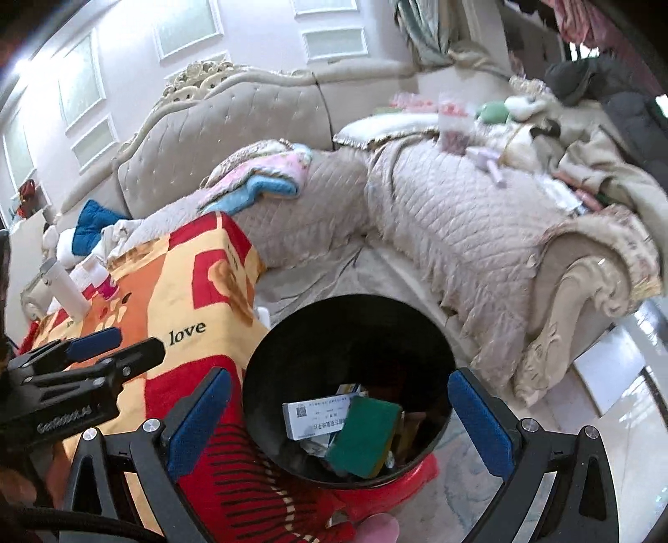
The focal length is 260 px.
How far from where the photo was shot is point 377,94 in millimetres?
1342

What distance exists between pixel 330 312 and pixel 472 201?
0.526m

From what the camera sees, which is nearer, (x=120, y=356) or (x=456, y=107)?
(x=120, y=356)

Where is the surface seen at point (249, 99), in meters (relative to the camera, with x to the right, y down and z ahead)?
(-0.513, -1.176, 1.136)

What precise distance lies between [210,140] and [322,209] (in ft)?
2.918

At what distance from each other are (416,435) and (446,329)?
556 millimetres

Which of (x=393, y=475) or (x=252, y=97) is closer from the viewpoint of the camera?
(x=393, y=475)

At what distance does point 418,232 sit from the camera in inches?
33.32

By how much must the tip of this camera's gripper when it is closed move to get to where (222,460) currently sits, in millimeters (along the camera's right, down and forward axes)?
(-93, 95, 33)

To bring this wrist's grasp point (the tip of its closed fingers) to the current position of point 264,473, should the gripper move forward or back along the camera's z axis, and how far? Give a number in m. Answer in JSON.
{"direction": "forward", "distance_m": 0.046}

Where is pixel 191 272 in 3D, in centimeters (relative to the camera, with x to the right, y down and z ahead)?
(-23.4, -4.0, 37.1)

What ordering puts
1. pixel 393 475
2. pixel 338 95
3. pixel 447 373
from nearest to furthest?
1. pixel 393 475
2. pixel 447 373
3. pixel 338 95

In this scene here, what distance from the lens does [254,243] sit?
107.2cm

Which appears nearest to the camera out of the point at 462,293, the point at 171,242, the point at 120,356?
the point at 120,356

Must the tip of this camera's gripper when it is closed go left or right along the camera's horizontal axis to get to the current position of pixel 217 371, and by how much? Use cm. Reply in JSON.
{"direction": "left", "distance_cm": 5.3}

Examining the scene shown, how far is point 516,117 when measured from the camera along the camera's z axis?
0.687 meters

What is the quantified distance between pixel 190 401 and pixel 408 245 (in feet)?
3.177

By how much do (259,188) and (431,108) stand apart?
3.697 ft

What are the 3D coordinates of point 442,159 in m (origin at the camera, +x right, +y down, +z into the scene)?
(0.386, -0.499, 0.783)

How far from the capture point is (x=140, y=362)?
12.0 centimetres

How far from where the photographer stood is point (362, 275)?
3.482 ft

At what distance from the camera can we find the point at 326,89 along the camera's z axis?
1284 millimetres

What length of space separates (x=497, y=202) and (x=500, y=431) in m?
0.644

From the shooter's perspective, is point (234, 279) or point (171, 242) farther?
point (171, 242)

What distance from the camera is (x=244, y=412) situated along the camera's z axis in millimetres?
207

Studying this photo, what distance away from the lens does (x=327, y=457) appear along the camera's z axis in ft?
0.933

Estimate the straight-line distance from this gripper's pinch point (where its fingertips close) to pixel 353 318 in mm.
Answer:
176
